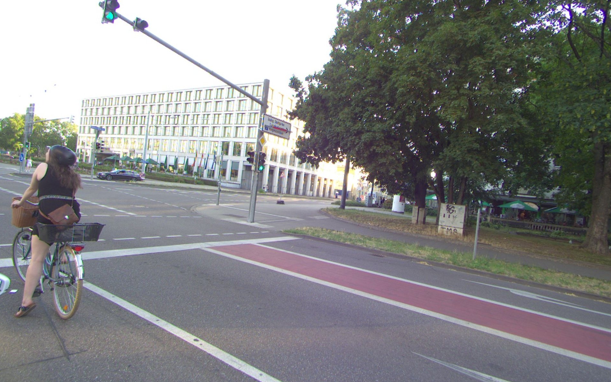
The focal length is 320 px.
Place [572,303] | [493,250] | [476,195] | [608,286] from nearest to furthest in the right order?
[572,303] < [608,286] < [493,250] < [476,195]

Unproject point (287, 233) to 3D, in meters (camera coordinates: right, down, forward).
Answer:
(-0.73, 1.63, 12.48)

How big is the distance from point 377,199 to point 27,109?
4807cm

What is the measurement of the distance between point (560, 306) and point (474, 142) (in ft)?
22.7

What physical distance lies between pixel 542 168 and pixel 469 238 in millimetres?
5506

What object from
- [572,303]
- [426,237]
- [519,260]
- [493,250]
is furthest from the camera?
[426,237]

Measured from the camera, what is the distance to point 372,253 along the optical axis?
34.7ft

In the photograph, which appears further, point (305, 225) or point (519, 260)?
point (305, 225)

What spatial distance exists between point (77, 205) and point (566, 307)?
28.1 feet

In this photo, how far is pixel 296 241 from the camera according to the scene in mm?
10993

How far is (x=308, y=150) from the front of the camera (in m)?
18.8

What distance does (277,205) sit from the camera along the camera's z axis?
27478 millimetres

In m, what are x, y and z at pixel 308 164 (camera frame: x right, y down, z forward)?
(0.20, -1.63, 20.18)

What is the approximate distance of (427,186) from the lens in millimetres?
21237

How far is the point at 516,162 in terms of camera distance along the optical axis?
601 inches

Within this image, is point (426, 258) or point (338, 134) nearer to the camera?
point (426, 258)

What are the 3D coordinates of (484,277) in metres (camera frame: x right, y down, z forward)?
(4.93, 2.30, 8.64)

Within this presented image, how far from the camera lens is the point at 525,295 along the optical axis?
7.03m

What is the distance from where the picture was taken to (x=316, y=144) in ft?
61.1

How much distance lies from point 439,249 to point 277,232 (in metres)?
6.44

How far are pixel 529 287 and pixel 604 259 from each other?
8010 millimetres

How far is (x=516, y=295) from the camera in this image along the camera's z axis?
6898 millimetres

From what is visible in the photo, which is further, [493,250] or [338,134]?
[338,134]
